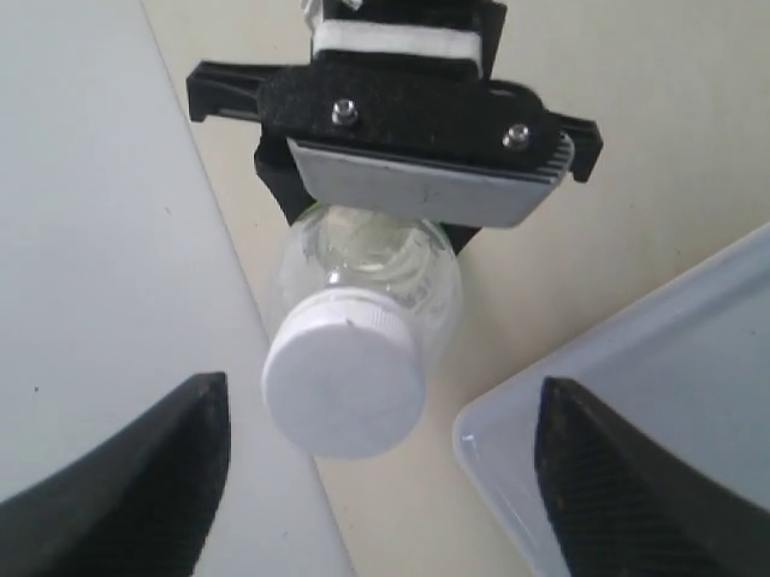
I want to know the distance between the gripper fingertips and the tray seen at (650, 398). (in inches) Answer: 9.0 inches.
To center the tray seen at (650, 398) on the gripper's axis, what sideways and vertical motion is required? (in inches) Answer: 5.2 inches to the right, 3.9 inches down.
